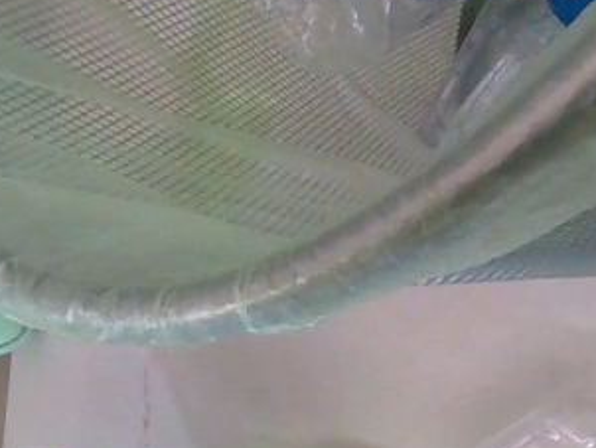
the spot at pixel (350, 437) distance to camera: 0.444 m.
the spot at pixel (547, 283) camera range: 0.368 m.
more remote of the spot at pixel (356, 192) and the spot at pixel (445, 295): The spot at pixel (445, 295).
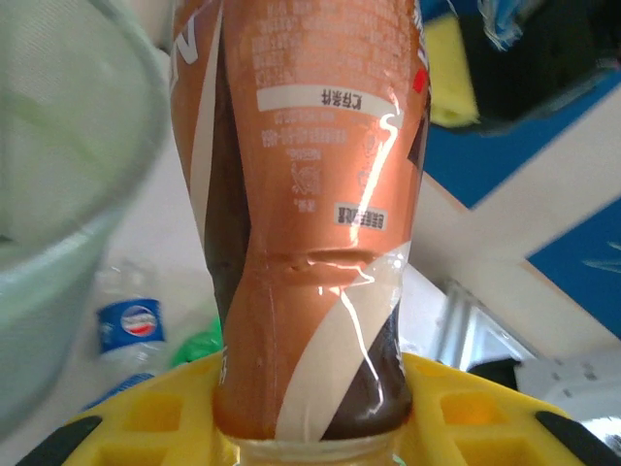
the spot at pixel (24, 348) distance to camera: 0.303 m.
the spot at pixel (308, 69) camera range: 0.064 m.
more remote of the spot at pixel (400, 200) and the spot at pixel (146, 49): The spot at pixel (146, 49).
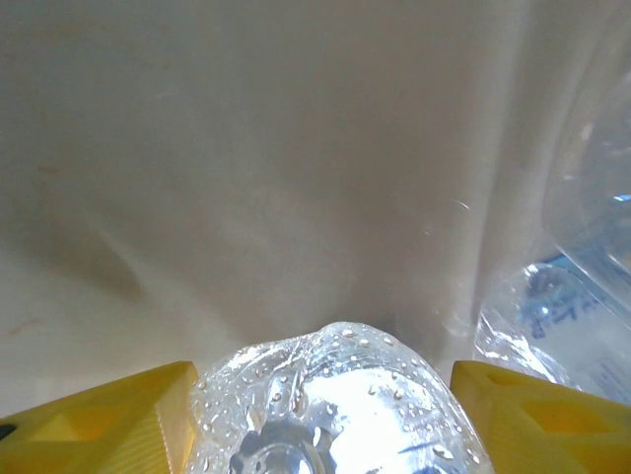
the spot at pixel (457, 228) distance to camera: 0.096 m.
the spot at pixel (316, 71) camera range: 0.061 m.
